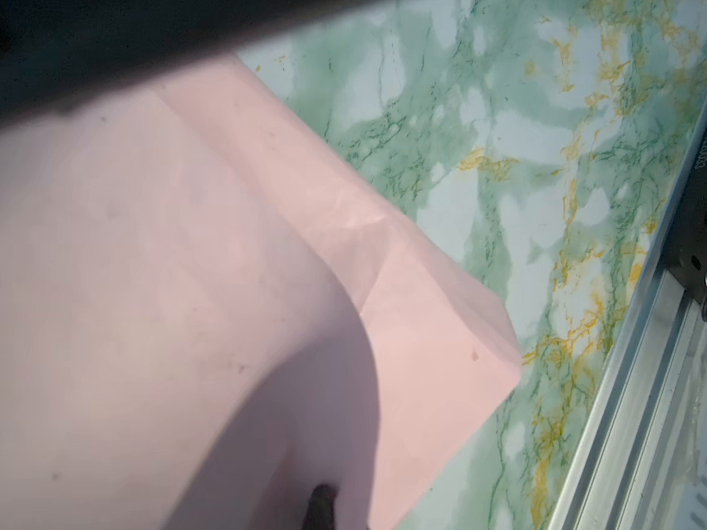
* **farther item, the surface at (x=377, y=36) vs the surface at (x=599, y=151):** The surface at (x=599, y=151)
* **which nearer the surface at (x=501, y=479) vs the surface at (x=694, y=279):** The surface at (x=501, y=479)
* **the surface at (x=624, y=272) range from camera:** 26.2 cm
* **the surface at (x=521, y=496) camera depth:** 21.3 cm
